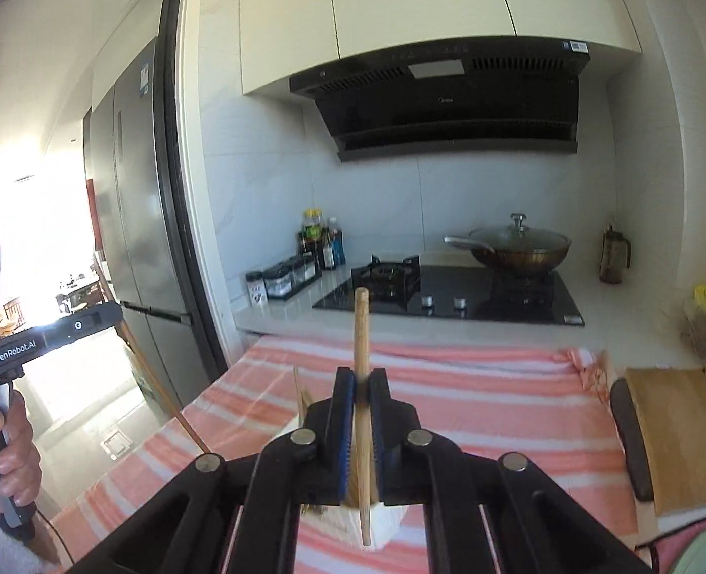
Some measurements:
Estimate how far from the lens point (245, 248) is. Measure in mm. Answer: It's about 979 millimeters away.
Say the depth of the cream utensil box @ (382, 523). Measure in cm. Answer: Looks like 26.6 centimeters.
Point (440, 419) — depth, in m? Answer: 0.492 meters from the camera.
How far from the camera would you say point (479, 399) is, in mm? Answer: Somewhere near 522 millimeters.
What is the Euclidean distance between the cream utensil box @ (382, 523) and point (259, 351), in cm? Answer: Just about 61.6 centimeters.
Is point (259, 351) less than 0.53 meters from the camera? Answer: no
